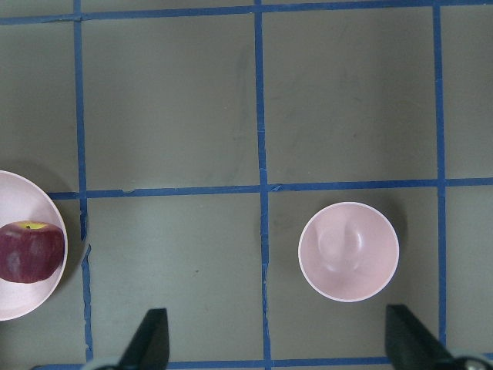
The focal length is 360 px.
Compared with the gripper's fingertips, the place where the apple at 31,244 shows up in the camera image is higher.
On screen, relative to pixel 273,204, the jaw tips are lower.
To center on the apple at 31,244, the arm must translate left.
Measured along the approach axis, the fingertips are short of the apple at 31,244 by 24 centimeters.
